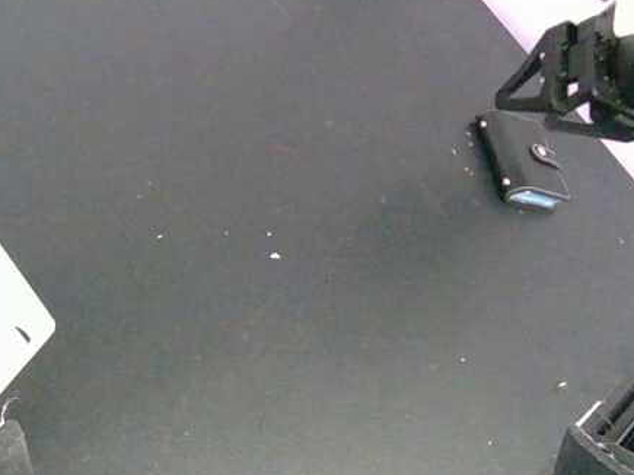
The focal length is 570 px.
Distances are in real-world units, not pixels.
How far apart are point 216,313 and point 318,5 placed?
36.7cm

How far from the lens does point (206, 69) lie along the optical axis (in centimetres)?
46.0

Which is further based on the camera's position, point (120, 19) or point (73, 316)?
point (120, 19)

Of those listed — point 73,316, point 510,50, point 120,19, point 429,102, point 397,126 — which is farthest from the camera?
point 510,50

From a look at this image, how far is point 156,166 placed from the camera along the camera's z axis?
1.273 feet

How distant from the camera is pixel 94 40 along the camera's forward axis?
0.424 metres

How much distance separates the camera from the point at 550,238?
55.1 centimetres

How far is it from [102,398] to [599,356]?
40.8 centimetres

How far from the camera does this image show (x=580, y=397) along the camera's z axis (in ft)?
1.504

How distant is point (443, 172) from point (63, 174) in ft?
1.067

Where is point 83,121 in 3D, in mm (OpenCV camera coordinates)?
(-157, -78, 381)

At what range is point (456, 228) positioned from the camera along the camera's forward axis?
0.497 m

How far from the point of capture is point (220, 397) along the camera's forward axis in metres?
0.324

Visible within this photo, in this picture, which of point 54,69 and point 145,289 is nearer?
point 145,289

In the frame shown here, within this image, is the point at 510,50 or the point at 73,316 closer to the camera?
the point at 73,316

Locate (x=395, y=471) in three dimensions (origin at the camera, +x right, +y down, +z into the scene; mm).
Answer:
(49, 145, 350)

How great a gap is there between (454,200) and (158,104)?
0.866ft

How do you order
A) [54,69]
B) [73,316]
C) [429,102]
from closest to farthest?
[73,316] < [54,69] < [429,102]

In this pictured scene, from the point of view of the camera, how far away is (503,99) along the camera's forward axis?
1.661 feet

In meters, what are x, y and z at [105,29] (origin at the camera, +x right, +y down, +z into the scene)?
(-0.161, -0.158, 0.435)

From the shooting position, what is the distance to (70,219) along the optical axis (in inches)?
13.36

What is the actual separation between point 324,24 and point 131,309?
366 mm

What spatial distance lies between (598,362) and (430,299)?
0.561 ft
